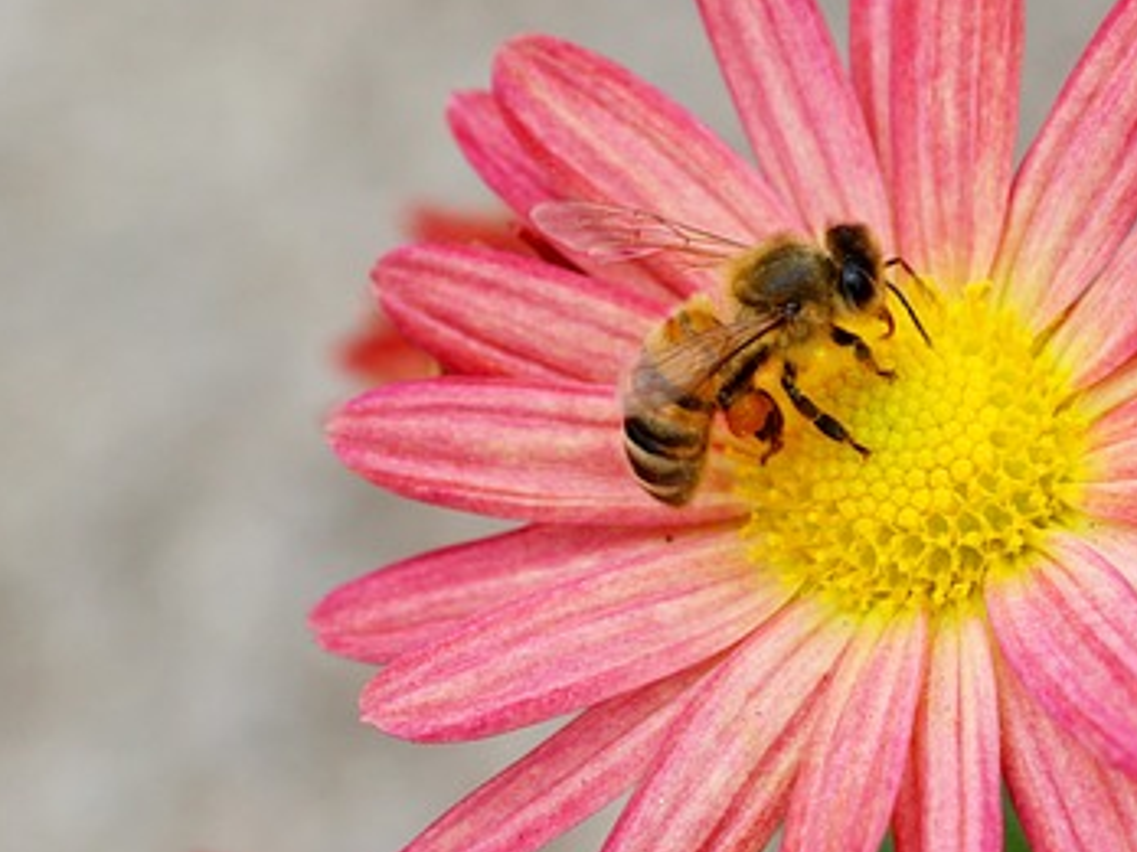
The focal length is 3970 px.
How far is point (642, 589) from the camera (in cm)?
16.8
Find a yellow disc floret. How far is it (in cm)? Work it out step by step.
Pixel: (922, 465)
Endpoints: (779, 576), (1053, 357)
Size in pixels = √((1053 - 779)² + (576 - 357)²) = 351 px
Physical size ≈ 1.5 cm
Depth = focal length · physical size / size in pixels = 3970 · 1.5 / 351 = 17.0 cm
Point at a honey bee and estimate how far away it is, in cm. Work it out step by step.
Pixel: (733, 334)
Endpoints: (632, 363), (909, 301)
Size in pixels = √((909 - 632)² + (363 - 301)²) = 284 px
Physical size ≈ 1.2 cm
Depth = focal length · physical size / size in pixels = 3970 · 1.2 / 284 = 16.8 cm
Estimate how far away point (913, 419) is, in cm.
17.4
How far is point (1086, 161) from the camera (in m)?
0.164
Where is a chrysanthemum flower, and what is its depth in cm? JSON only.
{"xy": [962, 474], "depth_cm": 16.9}
